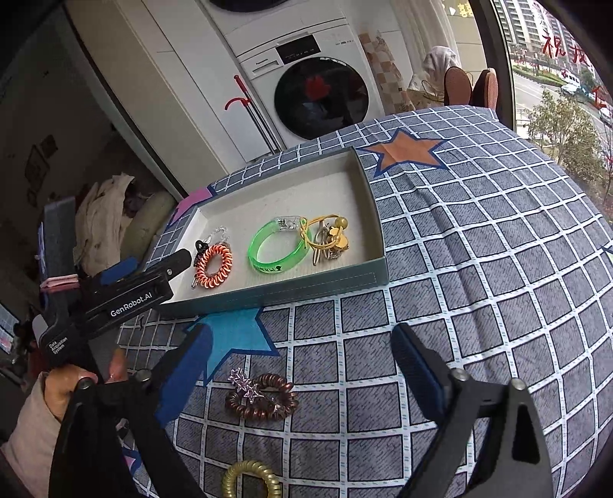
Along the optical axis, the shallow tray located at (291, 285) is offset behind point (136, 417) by 149 mm.
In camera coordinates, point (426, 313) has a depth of 159 mm.
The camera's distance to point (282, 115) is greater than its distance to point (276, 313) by 865 mm.
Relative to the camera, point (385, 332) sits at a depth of 166 mm.
